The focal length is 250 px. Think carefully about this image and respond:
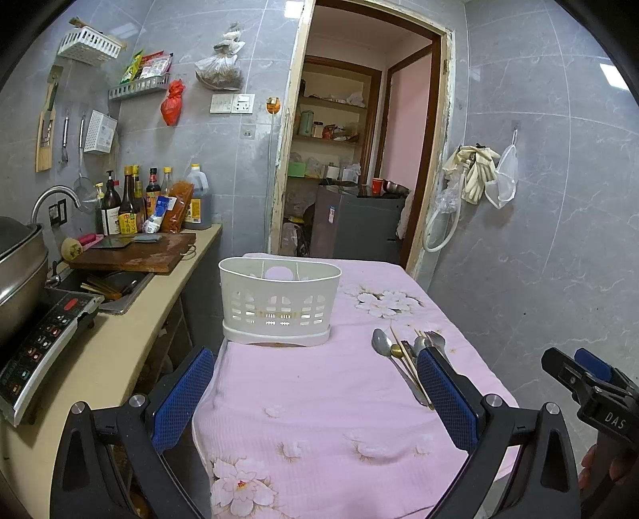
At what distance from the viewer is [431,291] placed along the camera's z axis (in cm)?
123.4

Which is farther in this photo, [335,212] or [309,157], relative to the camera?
[309,157]

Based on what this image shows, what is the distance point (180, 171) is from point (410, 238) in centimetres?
114.1

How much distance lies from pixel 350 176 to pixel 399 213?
0.833m

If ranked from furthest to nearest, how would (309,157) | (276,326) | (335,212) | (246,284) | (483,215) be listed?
(309,157)
(335,212)
(483,215)
(276,326)
(246,284)

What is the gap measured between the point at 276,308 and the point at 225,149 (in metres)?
0.769

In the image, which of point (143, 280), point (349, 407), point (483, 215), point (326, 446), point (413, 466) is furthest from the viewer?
point (483, 215)

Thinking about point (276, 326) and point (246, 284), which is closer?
point (246, 284)

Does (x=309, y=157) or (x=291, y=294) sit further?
(x=309, y=157)

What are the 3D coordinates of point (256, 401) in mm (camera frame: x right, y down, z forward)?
(-77, 161, 288)

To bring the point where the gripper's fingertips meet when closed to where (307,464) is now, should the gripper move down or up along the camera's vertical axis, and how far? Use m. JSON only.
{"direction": "down", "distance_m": 0.164}

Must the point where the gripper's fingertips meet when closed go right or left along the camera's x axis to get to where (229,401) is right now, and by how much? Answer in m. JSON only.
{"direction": "left", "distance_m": 0.112}

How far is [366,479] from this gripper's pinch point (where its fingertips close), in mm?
189

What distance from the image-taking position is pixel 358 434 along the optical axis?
0.248 meters

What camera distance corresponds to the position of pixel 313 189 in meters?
2.131

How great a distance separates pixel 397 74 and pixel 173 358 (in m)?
2.599

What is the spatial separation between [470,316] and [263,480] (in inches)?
41.07

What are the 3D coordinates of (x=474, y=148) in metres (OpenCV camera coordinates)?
(0.665, -0.547, 0.766)

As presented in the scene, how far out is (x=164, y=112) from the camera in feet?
2.054

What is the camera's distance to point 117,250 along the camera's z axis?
542mm

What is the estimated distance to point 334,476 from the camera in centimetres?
19.3

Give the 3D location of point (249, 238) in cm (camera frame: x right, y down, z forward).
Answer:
(-28.2, -17.1, 100.6)

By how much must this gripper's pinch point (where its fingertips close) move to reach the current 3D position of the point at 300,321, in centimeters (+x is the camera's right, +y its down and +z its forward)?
(-2.3, 3.3, 25.1)

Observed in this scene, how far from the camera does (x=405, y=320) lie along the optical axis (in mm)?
498

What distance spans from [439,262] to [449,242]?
0.426ft

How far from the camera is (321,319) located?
395 millimetres

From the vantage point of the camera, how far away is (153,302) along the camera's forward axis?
42.0 centimetres
